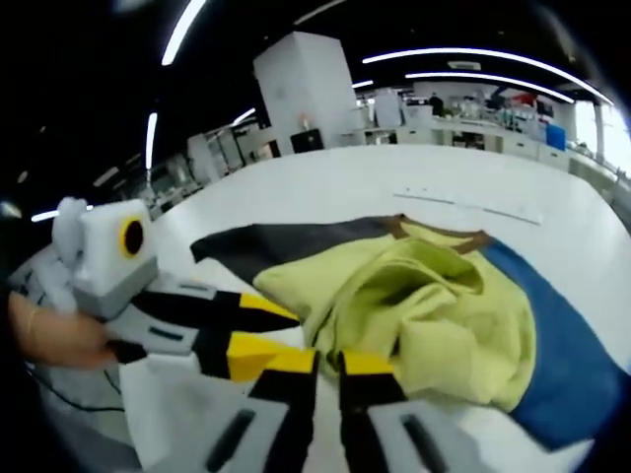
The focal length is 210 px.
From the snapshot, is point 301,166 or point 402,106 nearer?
point 301,166

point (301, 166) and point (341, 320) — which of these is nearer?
point (341, 320)

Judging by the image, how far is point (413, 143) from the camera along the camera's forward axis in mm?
1814

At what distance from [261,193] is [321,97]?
2.370 m

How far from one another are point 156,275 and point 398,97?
100.07 inches

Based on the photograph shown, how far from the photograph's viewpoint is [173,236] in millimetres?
590

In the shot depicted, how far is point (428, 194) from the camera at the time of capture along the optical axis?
0.348 metres

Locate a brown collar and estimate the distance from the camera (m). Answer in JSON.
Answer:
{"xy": [440, 236], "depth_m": 0.235}

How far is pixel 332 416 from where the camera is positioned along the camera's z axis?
11.3cm

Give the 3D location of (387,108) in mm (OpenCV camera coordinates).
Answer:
(690, -1610, 1770)

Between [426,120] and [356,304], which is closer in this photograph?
[356,304]

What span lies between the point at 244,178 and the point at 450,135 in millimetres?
4199

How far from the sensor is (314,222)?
0.361m

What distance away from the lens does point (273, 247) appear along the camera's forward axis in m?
0.279

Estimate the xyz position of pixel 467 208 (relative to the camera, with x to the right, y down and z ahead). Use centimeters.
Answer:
(24.0, -8.0, 28.1)

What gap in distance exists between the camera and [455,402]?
92mm

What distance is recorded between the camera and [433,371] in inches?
3.24

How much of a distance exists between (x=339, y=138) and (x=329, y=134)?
0.583 ft
